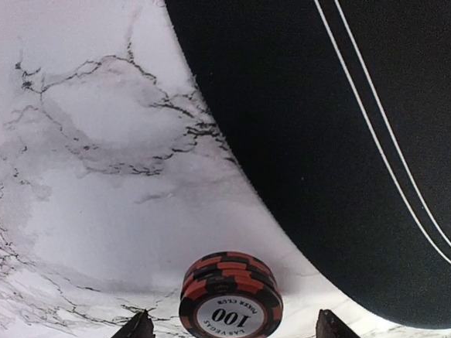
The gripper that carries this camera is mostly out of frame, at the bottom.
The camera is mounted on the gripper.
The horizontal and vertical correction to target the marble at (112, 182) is 4.5 cm left and 5.2 cm up.
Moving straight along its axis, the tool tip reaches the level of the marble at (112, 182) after 2.1 cm.
